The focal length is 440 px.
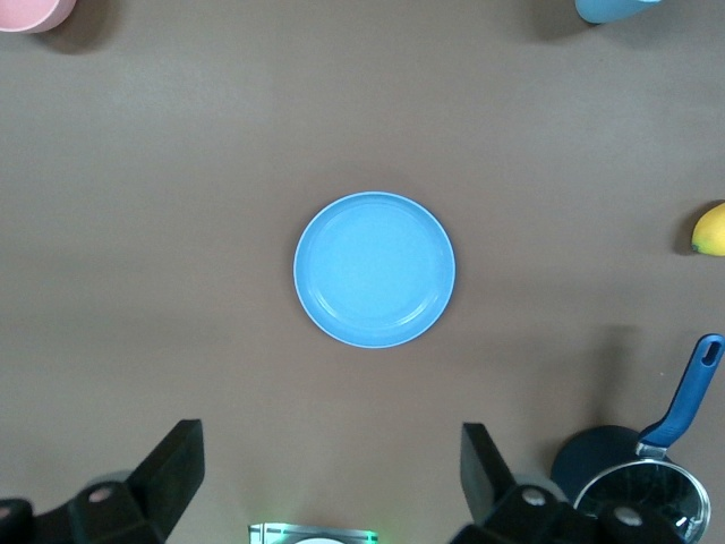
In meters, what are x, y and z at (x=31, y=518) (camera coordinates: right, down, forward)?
(-0.080, 0.059, 0.105)

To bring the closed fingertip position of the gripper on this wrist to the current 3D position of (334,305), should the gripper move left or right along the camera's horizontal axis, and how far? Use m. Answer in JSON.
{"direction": "left", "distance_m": 0.029}

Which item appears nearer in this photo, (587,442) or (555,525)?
(555,525)

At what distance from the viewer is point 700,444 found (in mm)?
618

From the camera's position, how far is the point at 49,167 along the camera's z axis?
1.786 feet

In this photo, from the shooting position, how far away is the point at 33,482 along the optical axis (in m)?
0.66

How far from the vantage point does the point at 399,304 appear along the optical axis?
572mm

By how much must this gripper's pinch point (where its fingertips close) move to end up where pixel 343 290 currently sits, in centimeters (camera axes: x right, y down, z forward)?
(-1.7, -3.8, 40.5)

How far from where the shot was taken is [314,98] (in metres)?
0.52

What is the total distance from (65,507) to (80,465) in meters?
0.70

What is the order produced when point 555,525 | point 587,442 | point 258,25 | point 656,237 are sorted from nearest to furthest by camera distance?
point 555,525, point 258,25, point 656,237, point 587,442

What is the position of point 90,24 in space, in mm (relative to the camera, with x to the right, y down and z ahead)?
(-319, -289, 503)

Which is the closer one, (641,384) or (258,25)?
(258,25)

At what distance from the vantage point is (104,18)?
1.645 feet

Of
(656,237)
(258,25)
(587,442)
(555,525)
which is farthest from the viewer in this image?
(587,442)

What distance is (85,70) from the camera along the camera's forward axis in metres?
0.52

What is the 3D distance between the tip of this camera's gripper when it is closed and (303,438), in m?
0.51

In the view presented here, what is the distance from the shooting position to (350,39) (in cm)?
50.1

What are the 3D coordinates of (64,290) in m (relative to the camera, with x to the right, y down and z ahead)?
(-0.405, 0.023, 0.584)

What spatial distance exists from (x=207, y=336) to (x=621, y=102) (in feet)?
1.96

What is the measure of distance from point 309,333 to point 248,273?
114mm

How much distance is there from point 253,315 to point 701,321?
0.60m

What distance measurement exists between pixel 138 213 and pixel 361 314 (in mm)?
314

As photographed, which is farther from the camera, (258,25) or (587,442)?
(587,442)

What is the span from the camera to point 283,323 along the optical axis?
589 mm

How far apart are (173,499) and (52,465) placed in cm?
70.5

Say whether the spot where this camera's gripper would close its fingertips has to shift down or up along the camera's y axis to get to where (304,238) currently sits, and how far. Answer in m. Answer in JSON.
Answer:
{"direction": "up", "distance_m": 0.103}
